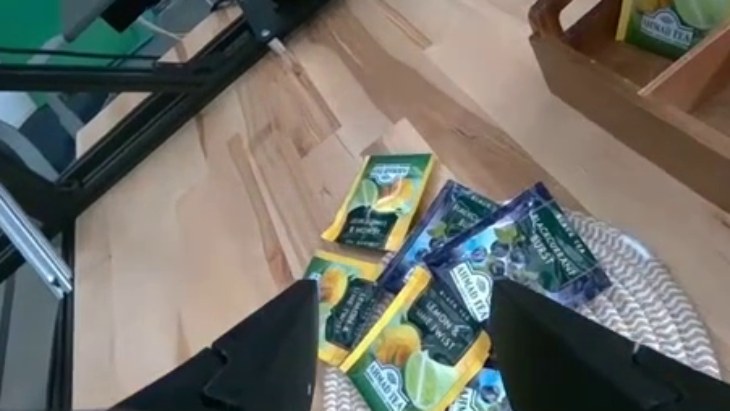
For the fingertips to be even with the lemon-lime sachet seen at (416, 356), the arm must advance 13.6 cm.
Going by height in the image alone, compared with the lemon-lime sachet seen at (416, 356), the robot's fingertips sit higher.
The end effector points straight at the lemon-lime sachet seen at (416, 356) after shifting 1.7 cm to the right and 11.4 cm down.
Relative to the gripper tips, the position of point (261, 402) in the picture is lower.
